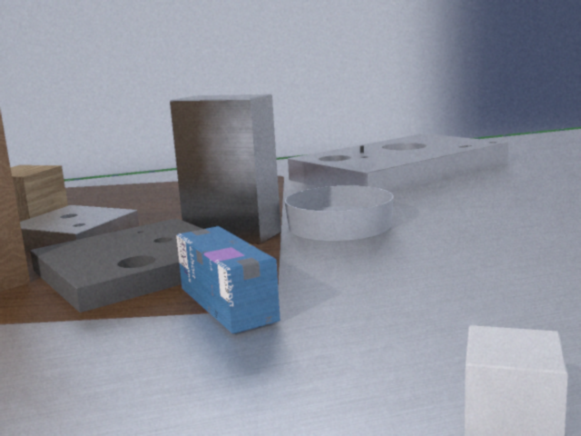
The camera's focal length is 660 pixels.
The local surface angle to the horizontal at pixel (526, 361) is 0°.
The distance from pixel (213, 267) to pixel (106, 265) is 0.095 m.
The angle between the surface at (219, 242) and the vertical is 90°.
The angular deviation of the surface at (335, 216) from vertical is 2°.
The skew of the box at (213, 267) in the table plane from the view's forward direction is 27°.
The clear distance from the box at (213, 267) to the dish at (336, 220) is 0.093 m.
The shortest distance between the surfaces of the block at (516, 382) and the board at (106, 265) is 0.196 m.
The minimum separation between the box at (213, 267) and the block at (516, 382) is 0.110 m.
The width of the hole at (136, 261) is 0.023 m.
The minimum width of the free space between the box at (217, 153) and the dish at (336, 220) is 0.006 m.
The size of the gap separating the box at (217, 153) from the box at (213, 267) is 0.071 m.
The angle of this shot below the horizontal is 15°.
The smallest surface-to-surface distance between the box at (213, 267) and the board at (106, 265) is 0.009 m.
